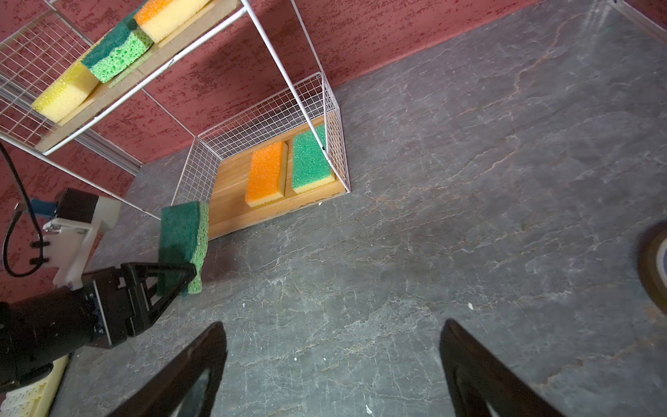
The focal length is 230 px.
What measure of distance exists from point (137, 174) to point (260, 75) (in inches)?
20.85

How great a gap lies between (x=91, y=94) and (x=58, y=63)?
47.4cm

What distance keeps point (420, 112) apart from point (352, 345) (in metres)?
0.334

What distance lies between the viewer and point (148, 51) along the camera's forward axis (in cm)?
21.6

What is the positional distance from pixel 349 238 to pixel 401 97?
0.260 metres

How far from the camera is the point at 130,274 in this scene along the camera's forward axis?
0.757 ft

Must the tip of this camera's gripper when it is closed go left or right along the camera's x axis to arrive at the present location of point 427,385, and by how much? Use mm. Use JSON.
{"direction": "right", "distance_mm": 93}

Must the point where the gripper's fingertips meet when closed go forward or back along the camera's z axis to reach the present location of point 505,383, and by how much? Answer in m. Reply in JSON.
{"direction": "back", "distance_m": 0.032}

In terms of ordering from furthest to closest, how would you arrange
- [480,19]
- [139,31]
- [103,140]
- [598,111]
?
[103,140], [480,19], [598,111], [139,31]

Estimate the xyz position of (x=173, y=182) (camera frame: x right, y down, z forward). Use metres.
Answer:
(-0.413, -0.051, 0.620)

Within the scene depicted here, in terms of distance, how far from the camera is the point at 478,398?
7.8 cm

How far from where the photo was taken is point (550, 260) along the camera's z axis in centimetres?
22.6

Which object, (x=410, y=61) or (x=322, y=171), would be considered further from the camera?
(x=410, y=61)

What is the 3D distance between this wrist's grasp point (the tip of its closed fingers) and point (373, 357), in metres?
0.191

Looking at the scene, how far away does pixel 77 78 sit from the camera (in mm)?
242

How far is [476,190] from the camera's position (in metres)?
0.286

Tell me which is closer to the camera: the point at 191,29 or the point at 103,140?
the point at 191,29

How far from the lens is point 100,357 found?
0.416m

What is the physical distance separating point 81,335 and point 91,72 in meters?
0.249

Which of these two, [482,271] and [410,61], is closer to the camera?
[482,271]

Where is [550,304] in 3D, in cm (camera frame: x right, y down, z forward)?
(20.0, 8.6, 21.2)

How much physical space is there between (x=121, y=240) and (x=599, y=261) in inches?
33.44

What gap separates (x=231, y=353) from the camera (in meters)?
0.316

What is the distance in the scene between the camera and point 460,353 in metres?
0.080

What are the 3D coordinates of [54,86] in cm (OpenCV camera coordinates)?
(-28.8, -11.3, 24.4)

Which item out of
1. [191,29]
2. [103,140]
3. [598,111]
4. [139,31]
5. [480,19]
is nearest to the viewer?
[191,29]

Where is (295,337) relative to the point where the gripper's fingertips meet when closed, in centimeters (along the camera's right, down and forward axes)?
(-4.1, 10.7, 19.7)
